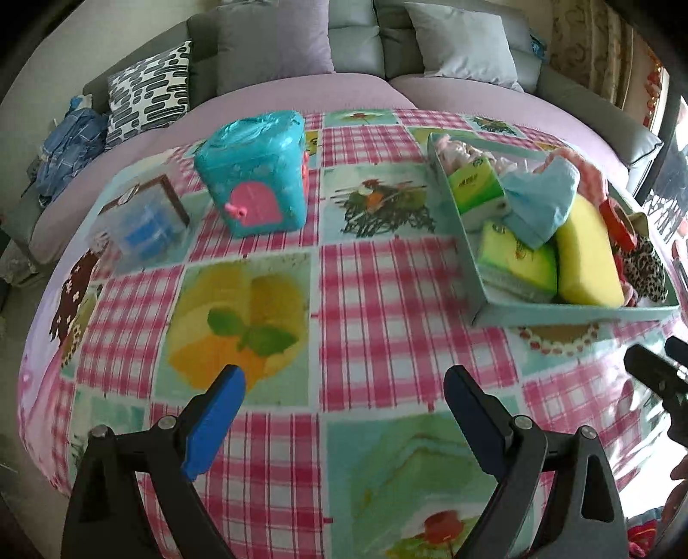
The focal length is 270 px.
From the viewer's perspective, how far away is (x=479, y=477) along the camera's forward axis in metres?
0.103

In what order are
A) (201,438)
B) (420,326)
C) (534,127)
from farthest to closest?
1. (534,127)
2. (420,326)
3. (201,438)

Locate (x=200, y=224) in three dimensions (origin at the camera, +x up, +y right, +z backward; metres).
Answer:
(0.074, -0.147, -0.237)

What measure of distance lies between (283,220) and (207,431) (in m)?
0.168

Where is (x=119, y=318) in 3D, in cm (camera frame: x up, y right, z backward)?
(-2.1, -20.7, -17.9)

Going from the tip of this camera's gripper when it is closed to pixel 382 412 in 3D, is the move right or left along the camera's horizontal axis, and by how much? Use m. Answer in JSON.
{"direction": "right", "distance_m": 0.022}

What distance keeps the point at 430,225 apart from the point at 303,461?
7.71 inches

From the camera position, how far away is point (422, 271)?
18.3 cm

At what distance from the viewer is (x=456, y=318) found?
0.525 feet

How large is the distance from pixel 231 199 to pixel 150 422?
0.172m

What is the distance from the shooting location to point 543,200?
13.5cm

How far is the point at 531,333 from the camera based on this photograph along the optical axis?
0.147 meters

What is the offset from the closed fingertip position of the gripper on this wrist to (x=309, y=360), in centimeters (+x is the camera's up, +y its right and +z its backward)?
(-0.4, -1.9, -2.2)

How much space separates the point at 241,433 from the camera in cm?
12.8

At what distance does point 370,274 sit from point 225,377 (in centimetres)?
12.0

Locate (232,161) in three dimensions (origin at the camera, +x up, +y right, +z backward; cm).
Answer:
(8.9, -7.3, -14.8)

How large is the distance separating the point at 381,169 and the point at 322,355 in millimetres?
208

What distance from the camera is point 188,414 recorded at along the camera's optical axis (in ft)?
0.235

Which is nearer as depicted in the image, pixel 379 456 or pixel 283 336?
pixel 379 456

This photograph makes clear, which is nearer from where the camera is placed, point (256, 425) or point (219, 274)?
point (256, 425)

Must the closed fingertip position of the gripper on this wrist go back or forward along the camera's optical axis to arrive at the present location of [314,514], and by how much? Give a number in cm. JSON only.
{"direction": "back", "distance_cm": 3.0}

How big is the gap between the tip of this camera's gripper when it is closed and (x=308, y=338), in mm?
38

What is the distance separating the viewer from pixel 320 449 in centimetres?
12.2

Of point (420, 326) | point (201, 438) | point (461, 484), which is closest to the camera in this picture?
point (201, 438)

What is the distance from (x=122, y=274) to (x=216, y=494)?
239 millimetres

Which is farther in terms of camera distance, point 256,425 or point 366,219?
point 366,219

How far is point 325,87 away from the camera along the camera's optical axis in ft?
1.694
